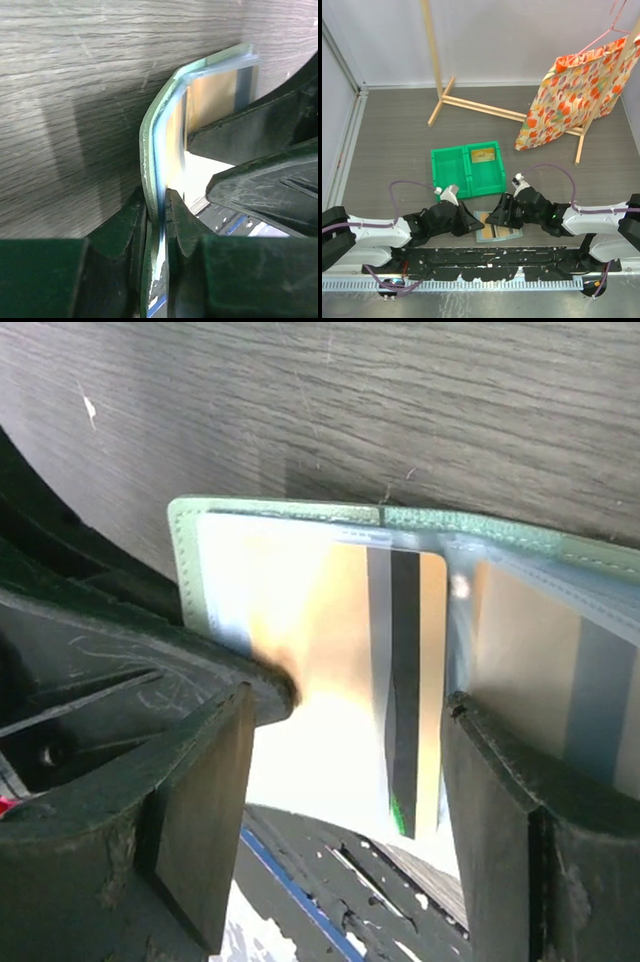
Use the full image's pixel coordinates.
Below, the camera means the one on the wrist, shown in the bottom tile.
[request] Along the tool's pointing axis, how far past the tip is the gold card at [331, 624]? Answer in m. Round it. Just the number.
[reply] 0.02
